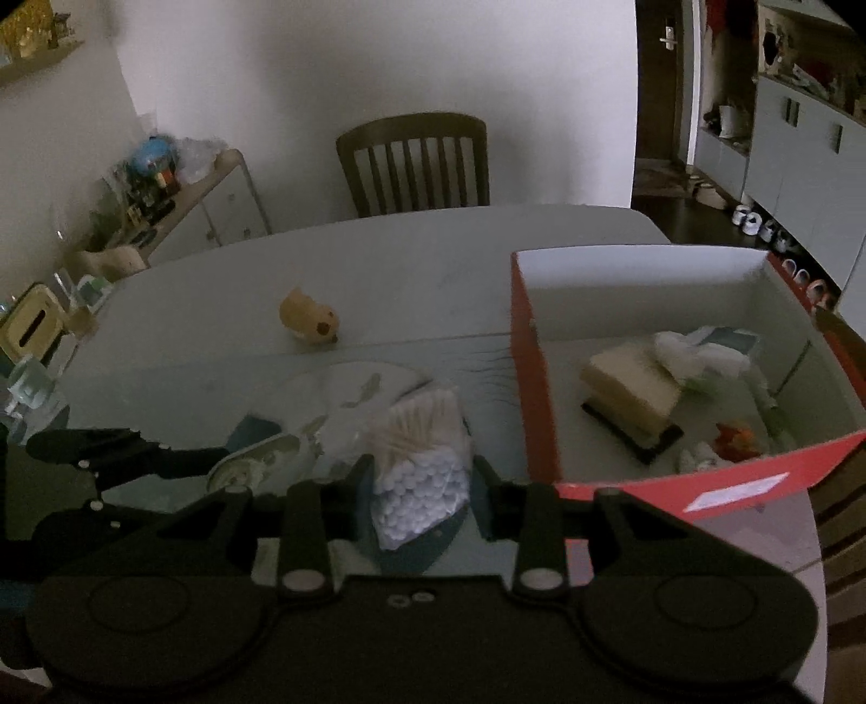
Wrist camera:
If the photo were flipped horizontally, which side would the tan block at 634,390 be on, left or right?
Left.
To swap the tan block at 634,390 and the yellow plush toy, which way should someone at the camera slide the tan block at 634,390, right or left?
Left.
